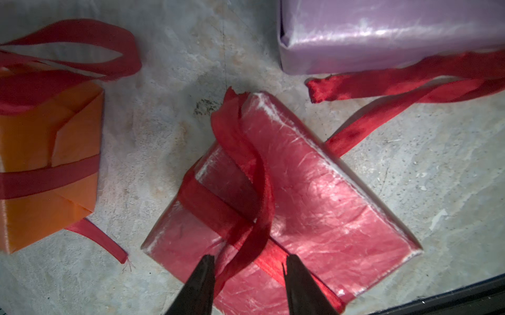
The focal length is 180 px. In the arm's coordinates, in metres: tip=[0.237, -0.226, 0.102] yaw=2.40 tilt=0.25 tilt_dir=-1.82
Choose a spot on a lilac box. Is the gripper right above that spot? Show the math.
Lilac box: pixel (335, 36)
Spot straight below the gripper: (252, 241)
Error right in the picture ≈ 0.039 m
Error up in the picture ≈ 0.104 m
Picture right, in the arm's axes = (cos(yaw), sin(yaw)) = (cos(2.40), sin(2.40)) = (-0.737, 0.675)
Picture up, in the arm's axes = (-sin(yaw), cos(yaw)) = (-0.675, -0.737)
Move = error right · picture right + error up · picture up = 0.039 · (-0.737, 0.675) + 0.104 · (-0.675, -0.737) = (-0.099, -0.050) m
New position = tip + move = (0.237, -0.226) + (-0.099, -0.050) = (0.138, -0.276) m
Length of the move = √((-0.099)² + (-0.050)²) = 0.111 m
Lined up (within 0.02 m)? 0.111 ≥ 0.02, so no
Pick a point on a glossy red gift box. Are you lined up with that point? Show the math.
Glossy red gift box: pixel (334, 225)
Spot straight below the gripper: (252, 241)
Error right in the picture ≈ 0.049 m
Error up in the picture ≈ 0.010 m
Picture right, in the arm's axes = (cos(yaw), sin(yaw)) = (cos(2.40), sin(2.40)) = (-0.737, 0.675)
Picture up, in the arm's axes = (-sin(yaw), cos(yaw)) = (-0.675, -0.737)
Move = error right · picture right + error up · picture up = 0.049 · (-0.737, 0.675) + 0.010 · (-0.675, -0.737) = (-0.043, 0.026) m
New position = tip + move = (0.237, -0.226) + (-0.043, 0.026) = (0.194, -0.200) m
Length of the move = √((-0.043)² + 0.026²) = 0.050 m
Lined up (within 0.02 m)? 0.050 ≥ 0.02, so no
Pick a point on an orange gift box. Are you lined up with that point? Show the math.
Orange gift box: pixel (51, 136)
Spot straight below the gripper: (252, 241)
Error right in the picture ≈ -0.157 m
Error up in the picture ≈ 0.058 m
Picture right, in the arm's axes = (cos(yaw), sin(yaw)) = (cos(2.40), sin(2.40)) = (-0.737, 0.675)
Picture up, in the arm's axes = (-sin(yaw), cos(yaw)) = (-0.675, -0.737)
Move = error right · picture right + error up · picture up = -0.157 · (-0.737, 0.675) + 0.058 · (-0.675, -0.737) = (0.077, -0.149) m
New position = tip + move = (0.237, -0.226) + (0.077, -0.149) = (0.314, -0.375) m
Length of the move = √(0.077² + (-0.149)²) = 0.168 m
Lined up (within 0.02 m)? 0.168 ≥ 0.02, so no
